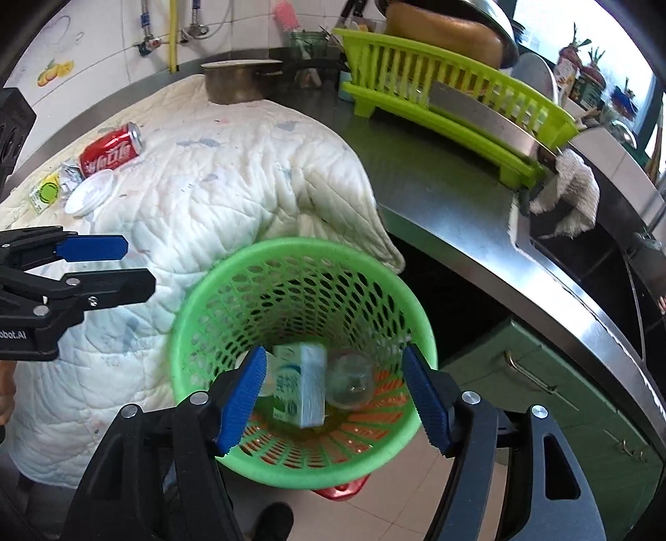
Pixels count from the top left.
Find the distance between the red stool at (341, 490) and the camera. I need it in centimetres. 33.8
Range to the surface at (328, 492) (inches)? 13.2
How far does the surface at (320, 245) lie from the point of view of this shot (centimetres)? 30.2
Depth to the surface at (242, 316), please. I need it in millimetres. 337
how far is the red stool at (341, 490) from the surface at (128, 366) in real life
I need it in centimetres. 38.7
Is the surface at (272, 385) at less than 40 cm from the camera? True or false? true
